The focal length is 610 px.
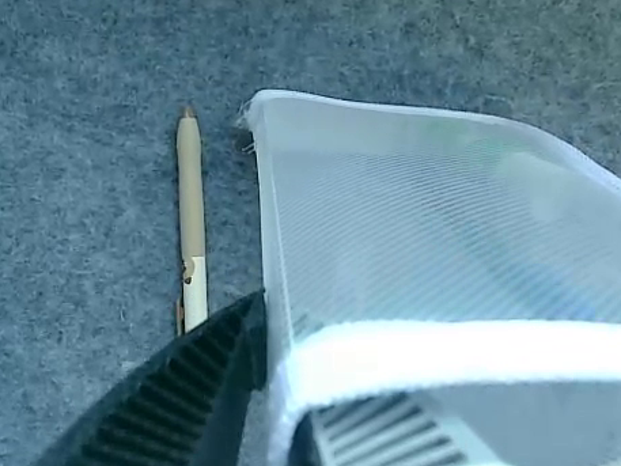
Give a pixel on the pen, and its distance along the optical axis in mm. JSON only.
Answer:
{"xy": [192, 222], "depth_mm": 280}

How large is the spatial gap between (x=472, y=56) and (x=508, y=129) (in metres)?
0.039

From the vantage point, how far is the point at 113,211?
285 mm

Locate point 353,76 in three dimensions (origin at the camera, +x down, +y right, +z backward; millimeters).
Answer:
(-74, 21, -290)

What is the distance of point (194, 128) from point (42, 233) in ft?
0.284

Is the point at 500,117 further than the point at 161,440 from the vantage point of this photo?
Yes

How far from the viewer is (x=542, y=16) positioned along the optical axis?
0.965 ft

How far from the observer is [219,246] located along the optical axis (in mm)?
287

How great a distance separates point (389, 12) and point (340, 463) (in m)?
0.248

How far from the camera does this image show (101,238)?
0.285 meters

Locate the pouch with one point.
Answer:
[440,222]

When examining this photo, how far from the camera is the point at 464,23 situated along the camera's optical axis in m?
0.293

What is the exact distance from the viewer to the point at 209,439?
0.306ft

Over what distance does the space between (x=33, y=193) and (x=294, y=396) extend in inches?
9.05

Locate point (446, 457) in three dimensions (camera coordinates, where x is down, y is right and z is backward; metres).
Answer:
(0.031, 0.019, -0.086)

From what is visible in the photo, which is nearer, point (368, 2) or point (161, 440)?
point (161, 440)

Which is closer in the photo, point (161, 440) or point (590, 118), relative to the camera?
point (161, 440)

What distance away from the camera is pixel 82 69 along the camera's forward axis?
0.285 metres

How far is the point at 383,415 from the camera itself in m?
0.095
